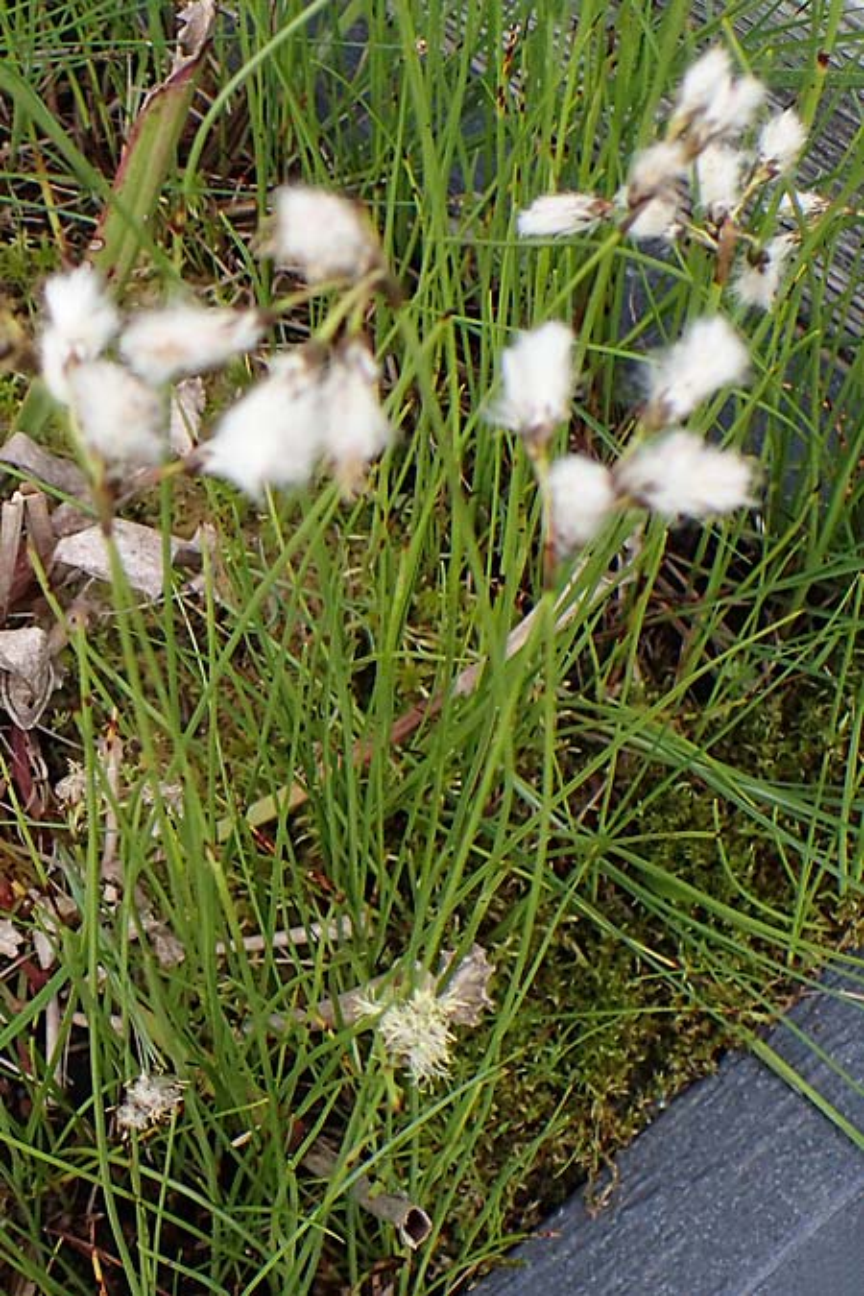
From this vantage point, how far off is the white seed fluff at (271, 431)?
That's 366 mm.

Is pixel (722, 982) more remote from the camera than the bud of cotton grass at (354, 415)? Write 1 for yes and 0 for no.
1

Give the depth of the small twig at (290, 937) relative to the camera.
Around 588 mm.

what depth is the dry stick at (421, 709) at
It's roughly 636 mm from the lens.

For pixel (52, 684) and pixel (335, 375), whose distance to the camera is larger?
I'd go with pixel (52, 684).

What is the distance between the camera and pixel (615, 960)?
642 mm, roughly.

How far are the bud of cotton grass at (354, 415) and the white seed fluff at (271, 431) from each other?
About 14 mm.

